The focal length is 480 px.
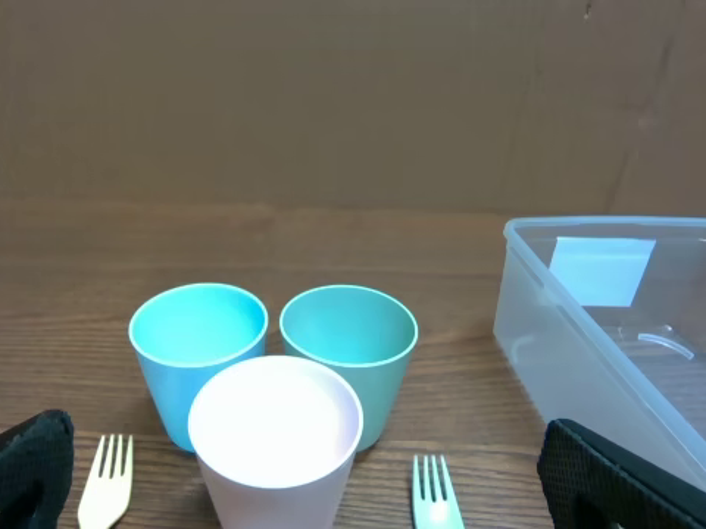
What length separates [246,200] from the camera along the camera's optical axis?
60.6 centimetres

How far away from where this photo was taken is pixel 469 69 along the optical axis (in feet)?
1.79

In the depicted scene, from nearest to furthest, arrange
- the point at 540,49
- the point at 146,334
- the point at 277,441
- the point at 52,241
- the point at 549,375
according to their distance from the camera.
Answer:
the point at 277,441
the point at 146,334
the point at 549,375
the point at 52,241
the point at 540,49

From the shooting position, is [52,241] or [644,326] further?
[52,241]

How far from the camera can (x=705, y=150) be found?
61.6 centimetres

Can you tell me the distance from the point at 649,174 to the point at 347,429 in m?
0.59

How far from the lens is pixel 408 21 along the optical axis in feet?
1.68

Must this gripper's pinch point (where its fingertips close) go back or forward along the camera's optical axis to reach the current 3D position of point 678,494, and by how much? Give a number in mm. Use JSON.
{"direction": "back", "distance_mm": 26}

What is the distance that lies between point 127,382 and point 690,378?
421 mm

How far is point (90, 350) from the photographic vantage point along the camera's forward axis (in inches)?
13.92

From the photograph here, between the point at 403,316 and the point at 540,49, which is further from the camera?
the point at 540,49

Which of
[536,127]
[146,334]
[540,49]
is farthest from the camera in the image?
[536,127]

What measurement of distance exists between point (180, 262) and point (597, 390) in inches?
14.93

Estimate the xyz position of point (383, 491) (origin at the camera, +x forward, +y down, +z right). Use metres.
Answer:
(0.276, 0.131, 0.017)

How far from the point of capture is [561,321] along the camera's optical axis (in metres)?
0.30

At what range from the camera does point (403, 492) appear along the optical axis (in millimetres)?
276

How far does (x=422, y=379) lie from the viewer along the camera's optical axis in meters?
0.36

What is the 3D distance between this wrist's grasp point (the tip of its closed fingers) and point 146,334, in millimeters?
200

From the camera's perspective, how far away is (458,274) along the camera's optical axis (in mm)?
496

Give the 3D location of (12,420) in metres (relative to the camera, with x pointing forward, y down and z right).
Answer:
(0.290, 0.102, -0.222)

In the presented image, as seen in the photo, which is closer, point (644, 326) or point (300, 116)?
point (644, 326)

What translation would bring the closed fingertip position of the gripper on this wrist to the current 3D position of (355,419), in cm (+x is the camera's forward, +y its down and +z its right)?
(11.8, 3.5, 1.0)

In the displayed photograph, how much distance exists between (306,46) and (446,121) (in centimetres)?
18.3

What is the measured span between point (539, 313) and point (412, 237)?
0.798 feet

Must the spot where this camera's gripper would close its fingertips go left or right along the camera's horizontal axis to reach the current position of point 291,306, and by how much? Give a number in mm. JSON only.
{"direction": "left", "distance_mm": 27}

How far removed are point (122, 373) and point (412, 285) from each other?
10.60 inches

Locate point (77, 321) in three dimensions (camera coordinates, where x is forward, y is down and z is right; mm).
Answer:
(382, 48, -232)
